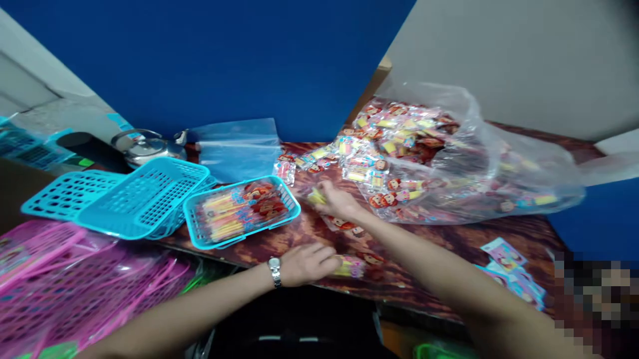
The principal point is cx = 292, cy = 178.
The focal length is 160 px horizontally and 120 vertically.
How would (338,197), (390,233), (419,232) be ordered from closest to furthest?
(390,233) < (338,197) < (419,232)

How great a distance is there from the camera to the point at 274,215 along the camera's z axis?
303 mm

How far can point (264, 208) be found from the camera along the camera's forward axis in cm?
29.4

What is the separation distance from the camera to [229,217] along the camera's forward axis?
0.292 metres

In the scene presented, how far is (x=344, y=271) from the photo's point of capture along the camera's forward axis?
0.983ft

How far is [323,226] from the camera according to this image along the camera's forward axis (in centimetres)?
40.0

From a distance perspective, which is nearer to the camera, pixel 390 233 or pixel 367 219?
pixel 390 233

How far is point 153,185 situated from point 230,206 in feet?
0.736

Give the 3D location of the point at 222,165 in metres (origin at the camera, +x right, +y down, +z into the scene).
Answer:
(-0.211, -0.052, 0.472)

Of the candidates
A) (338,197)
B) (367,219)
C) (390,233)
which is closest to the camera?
(390,233)

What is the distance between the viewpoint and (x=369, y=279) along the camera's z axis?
0.303 m

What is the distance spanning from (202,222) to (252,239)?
0.129 meters

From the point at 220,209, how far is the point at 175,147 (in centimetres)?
30.3

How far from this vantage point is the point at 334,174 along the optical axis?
509 mm

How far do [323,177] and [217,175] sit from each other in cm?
31.5

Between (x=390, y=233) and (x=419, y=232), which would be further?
(x=419, y=232)

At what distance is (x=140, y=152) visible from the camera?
14.70 inches

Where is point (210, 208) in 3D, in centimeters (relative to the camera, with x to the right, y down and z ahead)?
(-15.4, 7.6, 29.4)

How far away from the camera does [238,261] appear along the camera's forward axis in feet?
1.107

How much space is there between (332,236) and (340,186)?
0.188 metres

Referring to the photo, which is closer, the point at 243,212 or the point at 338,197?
the point at 243,212

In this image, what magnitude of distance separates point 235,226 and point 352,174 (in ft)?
1.284

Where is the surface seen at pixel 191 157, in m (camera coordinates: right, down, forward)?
(-0.305, -0.083, 0.473)
